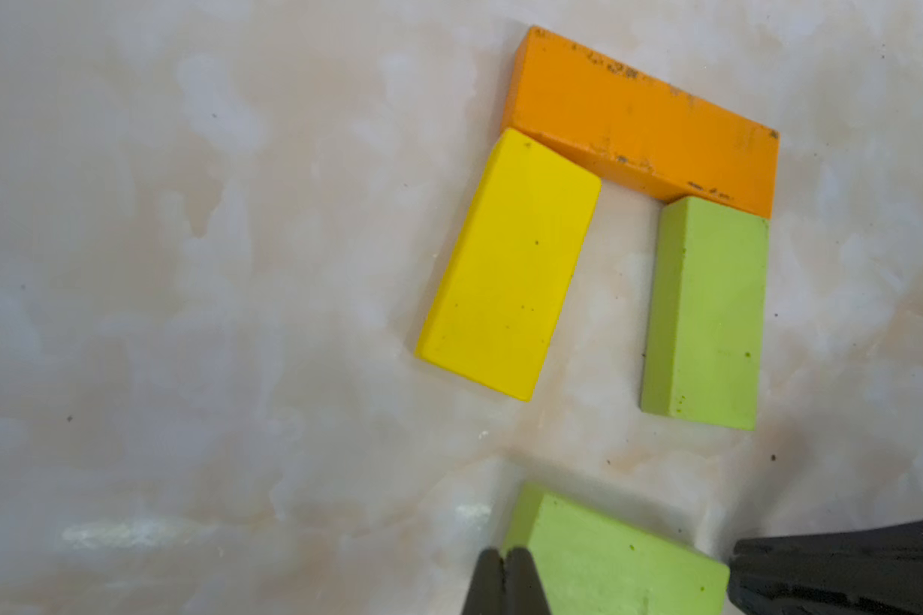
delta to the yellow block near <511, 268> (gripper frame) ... right 0.001 m; up 0.036 m; forward 0.053 m
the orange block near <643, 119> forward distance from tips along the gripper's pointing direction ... 0.087 m
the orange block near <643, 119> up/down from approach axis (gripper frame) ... up 0.065 m
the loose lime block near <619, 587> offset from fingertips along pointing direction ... 0.020 m
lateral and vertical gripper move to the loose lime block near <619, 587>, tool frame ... right 0.028 m; down 0.031 m
